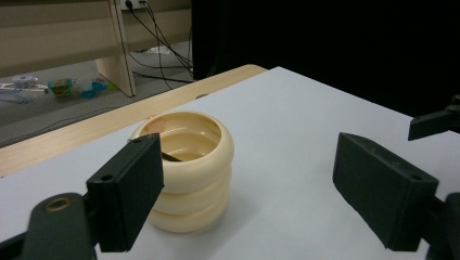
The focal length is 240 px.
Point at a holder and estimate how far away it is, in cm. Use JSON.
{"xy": [187, 167], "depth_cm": 19.5}
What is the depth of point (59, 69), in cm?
206.3
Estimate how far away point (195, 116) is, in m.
0.260
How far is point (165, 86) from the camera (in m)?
1.915
